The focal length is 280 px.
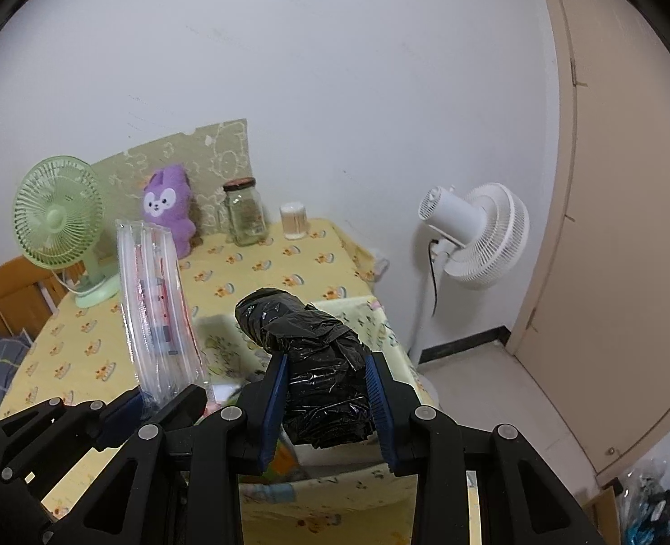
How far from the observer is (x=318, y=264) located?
1.622 ft

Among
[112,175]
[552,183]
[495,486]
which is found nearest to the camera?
[495,486]

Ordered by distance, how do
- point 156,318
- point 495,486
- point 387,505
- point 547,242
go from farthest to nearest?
point 547,242 → point 387,505 → point 156,318 → point 495,486

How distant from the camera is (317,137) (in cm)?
61.4

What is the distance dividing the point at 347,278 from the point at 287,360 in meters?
0.343

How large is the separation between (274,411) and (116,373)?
1.154ft

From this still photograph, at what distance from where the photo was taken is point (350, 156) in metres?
0.654

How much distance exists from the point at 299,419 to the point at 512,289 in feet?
3.997

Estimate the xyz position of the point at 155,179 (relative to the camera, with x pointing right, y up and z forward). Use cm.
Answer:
(-41.5, 22.6, 52.8)

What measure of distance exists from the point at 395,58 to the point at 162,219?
0.681m

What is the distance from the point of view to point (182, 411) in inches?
3.84

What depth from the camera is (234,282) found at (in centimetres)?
45.8

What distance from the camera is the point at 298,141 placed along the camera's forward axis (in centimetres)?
60.9

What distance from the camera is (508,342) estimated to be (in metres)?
1.157

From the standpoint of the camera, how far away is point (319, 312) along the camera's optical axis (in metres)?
0.138

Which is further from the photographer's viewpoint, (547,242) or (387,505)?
(547,242)

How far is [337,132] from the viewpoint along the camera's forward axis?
24.30 inches

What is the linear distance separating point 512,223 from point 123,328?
2.569 ft

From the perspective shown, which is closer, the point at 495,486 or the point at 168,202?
the point at 495,486

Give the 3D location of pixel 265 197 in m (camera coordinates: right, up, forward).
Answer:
(-0.170, 0.187, 0.659)

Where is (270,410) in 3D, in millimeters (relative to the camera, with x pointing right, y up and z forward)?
(-20, -43, 79)

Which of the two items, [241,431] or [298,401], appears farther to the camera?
[298,401]

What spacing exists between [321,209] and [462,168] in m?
0.443
